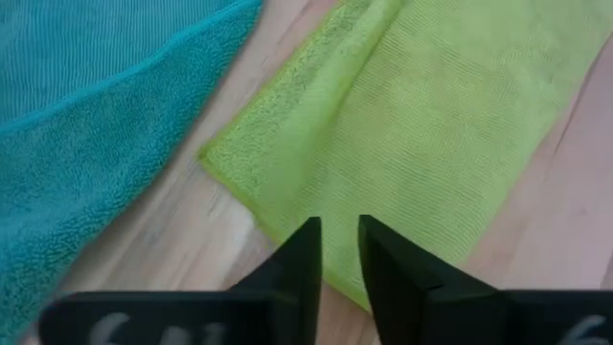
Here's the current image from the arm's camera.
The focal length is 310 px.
Question: how far r the fingers from the teal towel at pixel (113, 63)
(in m) Format: JSON
Answer: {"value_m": 0.171}

Question: Would a 0.04 m advance of the TCP along its approach vector fall short of the lime green towel at pixel (393, 128)? Format: JSON
Answer: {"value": true}

Question: Point the gripper at the lime green towel at pixel (393, 128): going by the camera picture, up or down? Format: JSON
Answer: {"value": "up"}

Question: Must the jaws be moved left so they line up with the lime green towel at pixel (393, 128)? Format: JSON
Answer: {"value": false}

